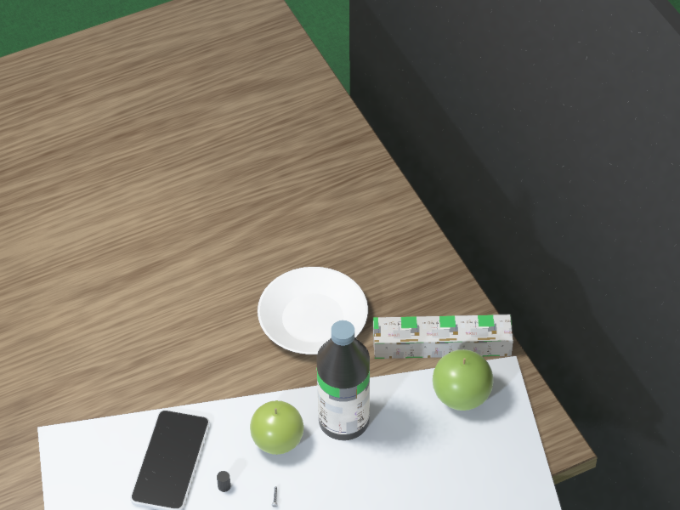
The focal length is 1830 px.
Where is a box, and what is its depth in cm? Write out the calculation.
Location: (441, 336)
Edges: (373, 338), (512, 335)
Size in the image = sqrt((512 - 373)^2 + (338 - 335)^2) = 139 px
Real size ≈ 18.9 cm
Distance from the camera = focal length * real size / size in the image = 1830 * 18.9 / 139 = 248.8 cm
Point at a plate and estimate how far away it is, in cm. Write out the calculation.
Location: (309, 308)
Edges: (263, 328), (359, 288)
Size in the image = sqrt((359 - 263)^2 + (328 - 288)^2) = 104 px
Real size ≈ 14.9 cm
Distance from the camera = focal length * real size / size in the image = 1830 * 14.9 / 104 = 262.2 cm
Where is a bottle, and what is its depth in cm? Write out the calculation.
Location: (343, 383)
Edges: (317, 380), (369, 380)
Size in the image = 369 - 317 = 52 px
Real size ≈ 6.6 cm
Distance from the camera = focal length * real size / size in the image = 1830 * 6.6 / 52 = 232.3 cm
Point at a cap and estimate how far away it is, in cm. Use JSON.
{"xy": [223, 481], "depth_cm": 236.2}
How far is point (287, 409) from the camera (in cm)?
238.8
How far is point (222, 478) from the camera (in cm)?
236.6
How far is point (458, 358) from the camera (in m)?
2.423
